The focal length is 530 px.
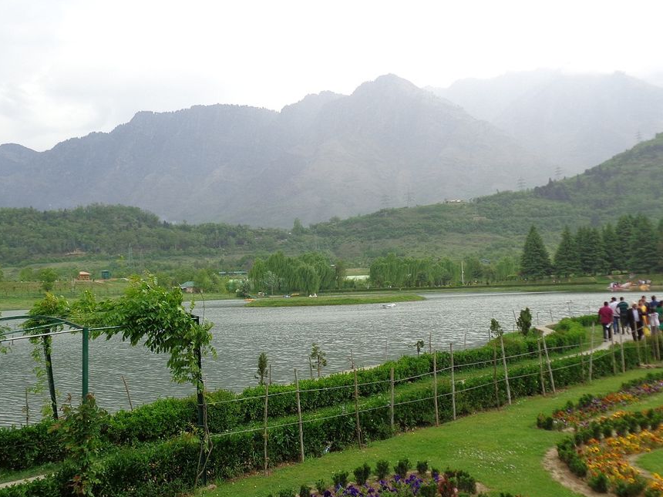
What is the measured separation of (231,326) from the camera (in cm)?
5457

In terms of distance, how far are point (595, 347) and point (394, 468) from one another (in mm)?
17324

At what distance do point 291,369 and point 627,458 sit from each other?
1842cm

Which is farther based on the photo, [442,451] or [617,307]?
[617,307]

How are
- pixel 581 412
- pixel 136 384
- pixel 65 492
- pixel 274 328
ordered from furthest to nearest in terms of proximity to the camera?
pixel 274 328 > pixel 136 384 > pixel 581 412 > pixel 65 492

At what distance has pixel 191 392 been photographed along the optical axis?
21965 mm

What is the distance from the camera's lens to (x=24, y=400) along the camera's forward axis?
65.9 ft

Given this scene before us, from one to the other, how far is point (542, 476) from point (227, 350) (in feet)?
97.2

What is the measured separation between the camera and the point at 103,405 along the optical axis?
61.6ft

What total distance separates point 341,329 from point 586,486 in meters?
38.1

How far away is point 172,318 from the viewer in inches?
377

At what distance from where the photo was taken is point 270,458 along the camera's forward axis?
10.6 metres

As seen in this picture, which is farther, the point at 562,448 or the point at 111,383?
the point at 111,383

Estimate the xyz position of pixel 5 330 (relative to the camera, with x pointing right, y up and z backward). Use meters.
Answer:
(-6.02, -1.53, -9.16)

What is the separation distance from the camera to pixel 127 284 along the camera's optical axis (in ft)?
34.1

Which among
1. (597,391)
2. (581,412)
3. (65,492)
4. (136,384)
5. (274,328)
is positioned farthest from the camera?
(274,328)

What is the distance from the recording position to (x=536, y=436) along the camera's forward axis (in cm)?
1144

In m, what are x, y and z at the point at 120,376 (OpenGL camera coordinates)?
(-11.04, -6.72, -26.40)

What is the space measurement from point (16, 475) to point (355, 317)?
1934 inches

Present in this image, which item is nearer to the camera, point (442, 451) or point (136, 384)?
point (442, 451)

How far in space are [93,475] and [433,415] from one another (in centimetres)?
895

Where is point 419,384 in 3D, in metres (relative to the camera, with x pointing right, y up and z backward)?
(2.62, -4.12, -15.97)

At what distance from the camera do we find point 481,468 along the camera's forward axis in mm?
9440
